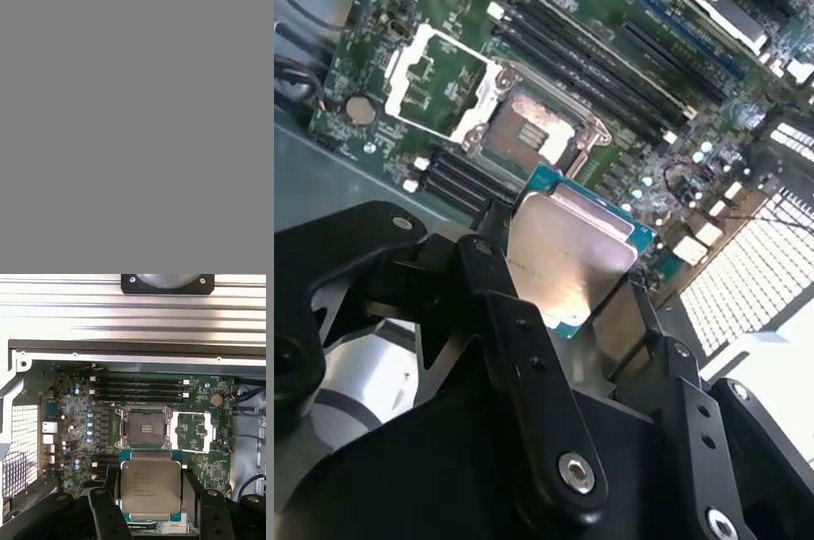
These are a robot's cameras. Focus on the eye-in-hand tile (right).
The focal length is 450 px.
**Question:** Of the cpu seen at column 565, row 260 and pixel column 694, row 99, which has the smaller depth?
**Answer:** cpu seen at column 565, row 260

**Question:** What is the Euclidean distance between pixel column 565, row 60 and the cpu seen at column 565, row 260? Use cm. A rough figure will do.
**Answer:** 22

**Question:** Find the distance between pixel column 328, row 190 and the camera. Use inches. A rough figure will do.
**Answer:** 13

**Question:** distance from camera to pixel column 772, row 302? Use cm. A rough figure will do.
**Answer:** 26

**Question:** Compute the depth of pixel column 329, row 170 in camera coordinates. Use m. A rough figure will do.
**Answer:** 0.33

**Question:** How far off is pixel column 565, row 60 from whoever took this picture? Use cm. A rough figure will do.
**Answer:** 30

